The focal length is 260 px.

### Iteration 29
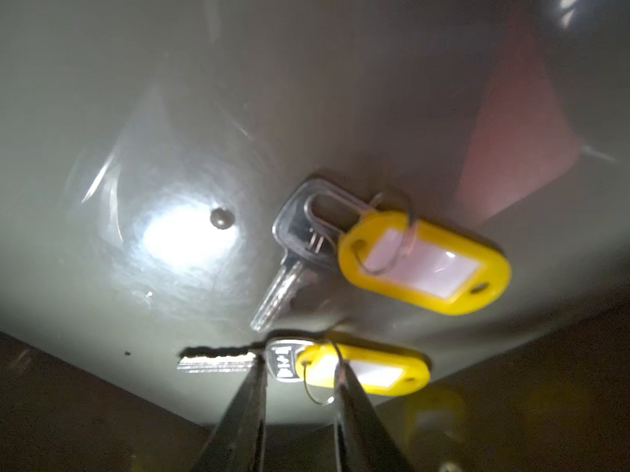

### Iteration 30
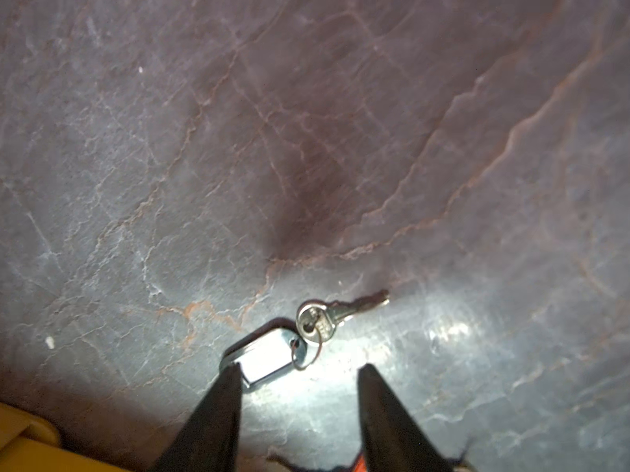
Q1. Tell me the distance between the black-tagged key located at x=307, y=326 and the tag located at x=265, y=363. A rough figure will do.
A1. approximately 0.03 m

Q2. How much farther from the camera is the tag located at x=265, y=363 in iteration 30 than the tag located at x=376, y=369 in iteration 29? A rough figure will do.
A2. 0.03 m

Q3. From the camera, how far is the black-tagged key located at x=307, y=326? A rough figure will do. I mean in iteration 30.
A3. approximately 0.12 m

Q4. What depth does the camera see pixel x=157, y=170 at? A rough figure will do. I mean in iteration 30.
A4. approximately 0.11 m

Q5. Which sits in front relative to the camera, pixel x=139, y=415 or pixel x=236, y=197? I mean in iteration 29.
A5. pixel x=236, y=197

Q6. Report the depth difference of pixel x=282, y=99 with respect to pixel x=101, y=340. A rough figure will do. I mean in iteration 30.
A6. approximately -0.04 m

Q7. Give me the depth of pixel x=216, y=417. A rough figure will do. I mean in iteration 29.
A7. approximately 0.12 m

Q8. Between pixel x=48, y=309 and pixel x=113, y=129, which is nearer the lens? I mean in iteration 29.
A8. pixel x=113, y=129

